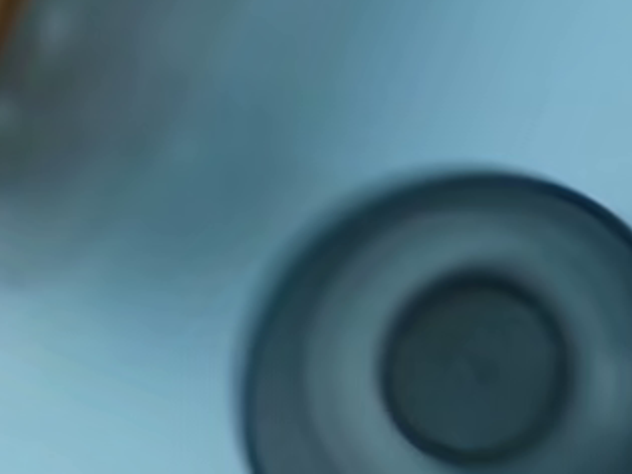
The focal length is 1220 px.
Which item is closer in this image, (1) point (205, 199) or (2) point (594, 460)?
(2) point (594, 460)

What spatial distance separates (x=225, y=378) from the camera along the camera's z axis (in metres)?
0.30

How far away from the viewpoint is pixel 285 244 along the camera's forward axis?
29.7 cm

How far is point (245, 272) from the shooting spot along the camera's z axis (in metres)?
0.30

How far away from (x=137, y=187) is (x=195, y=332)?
0.04 m

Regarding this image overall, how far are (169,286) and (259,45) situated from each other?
0.06 metres

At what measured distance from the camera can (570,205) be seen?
20.1 centimetres

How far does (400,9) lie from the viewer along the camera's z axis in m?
0.30

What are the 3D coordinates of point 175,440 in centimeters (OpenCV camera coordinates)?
(-3.4, 5.0, 29.6)

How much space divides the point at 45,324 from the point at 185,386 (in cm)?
3.8

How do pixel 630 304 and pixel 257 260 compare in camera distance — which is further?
pixel 257 260

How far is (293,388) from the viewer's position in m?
0.21

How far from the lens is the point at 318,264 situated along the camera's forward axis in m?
0.20

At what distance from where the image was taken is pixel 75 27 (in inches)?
12.01

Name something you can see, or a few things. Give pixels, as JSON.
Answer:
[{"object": "cup", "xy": [468, 388]}]

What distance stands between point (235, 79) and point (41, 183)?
55 millimetres

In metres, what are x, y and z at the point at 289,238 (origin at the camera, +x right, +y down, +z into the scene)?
(-0.006, 0.000, 0.297)
